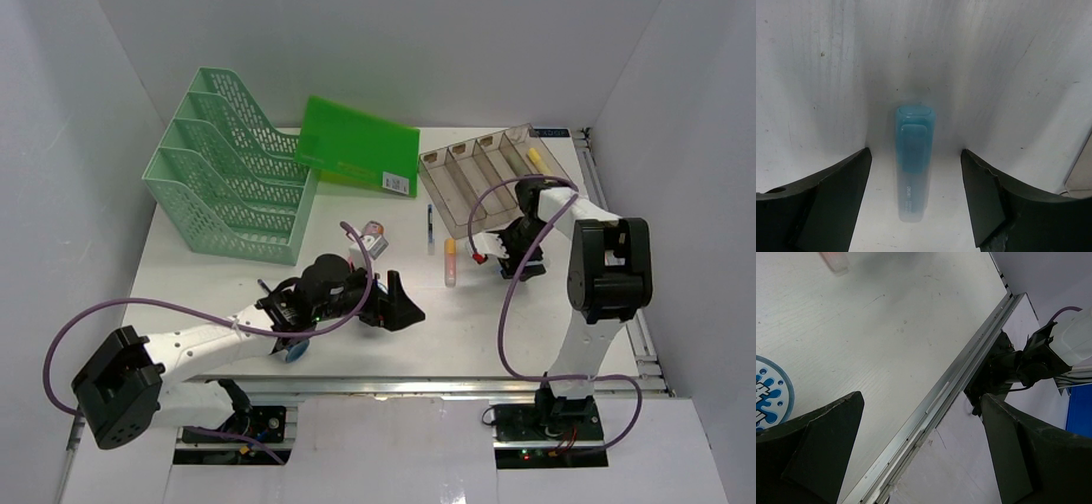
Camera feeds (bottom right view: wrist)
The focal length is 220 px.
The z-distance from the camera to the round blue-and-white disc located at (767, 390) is 6 inches.
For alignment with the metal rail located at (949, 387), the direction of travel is right.
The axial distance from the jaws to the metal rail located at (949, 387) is 5 inches.
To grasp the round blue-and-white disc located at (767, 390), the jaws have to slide left.
